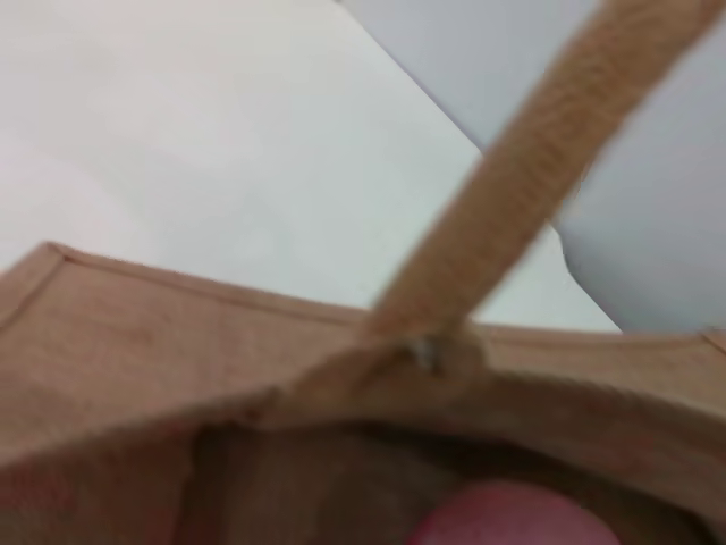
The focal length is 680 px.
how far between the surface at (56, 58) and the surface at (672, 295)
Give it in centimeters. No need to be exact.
45 cm

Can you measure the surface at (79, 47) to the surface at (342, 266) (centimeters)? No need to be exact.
28 cm

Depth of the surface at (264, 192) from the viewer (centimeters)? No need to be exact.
44 cm

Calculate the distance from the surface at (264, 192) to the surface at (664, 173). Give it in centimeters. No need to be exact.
25 cm

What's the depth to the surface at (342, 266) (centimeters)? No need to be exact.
40 cm

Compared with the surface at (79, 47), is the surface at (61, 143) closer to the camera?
yep

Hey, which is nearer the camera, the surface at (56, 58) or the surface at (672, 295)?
the surface at (672, 295)

